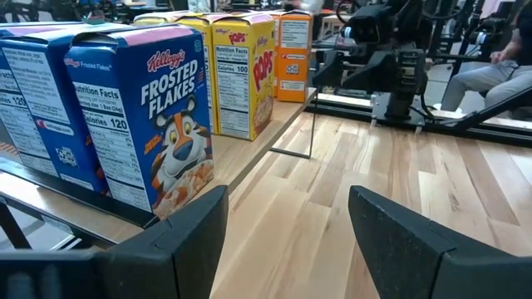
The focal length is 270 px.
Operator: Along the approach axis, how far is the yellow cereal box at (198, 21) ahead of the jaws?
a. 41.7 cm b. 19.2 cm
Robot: b
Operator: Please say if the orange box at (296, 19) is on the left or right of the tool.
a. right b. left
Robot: a
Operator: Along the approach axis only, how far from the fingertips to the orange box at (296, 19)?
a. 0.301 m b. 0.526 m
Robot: a
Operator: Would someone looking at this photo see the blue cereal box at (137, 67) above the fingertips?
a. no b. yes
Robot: b
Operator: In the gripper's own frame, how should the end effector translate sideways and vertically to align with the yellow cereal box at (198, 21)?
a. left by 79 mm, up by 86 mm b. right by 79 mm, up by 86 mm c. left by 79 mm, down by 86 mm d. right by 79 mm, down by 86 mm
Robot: a
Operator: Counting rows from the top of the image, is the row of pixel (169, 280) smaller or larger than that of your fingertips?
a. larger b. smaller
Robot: a
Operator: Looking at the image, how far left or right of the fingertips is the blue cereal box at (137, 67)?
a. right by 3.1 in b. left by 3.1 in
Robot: b
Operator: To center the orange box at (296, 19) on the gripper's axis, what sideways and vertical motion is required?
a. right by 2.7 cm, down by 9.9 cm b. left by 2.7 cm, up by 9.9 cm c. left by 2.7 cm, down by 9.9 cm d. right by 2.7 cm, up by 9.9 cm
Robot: d
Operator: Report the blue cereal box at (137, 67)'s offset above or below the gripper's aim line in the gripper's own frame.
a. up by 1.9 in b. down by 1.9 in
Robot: a
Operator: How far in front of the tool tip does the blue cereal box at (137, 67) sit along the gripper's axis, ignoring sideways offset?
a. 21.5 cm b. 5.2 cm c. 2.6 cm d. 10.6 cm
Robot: b
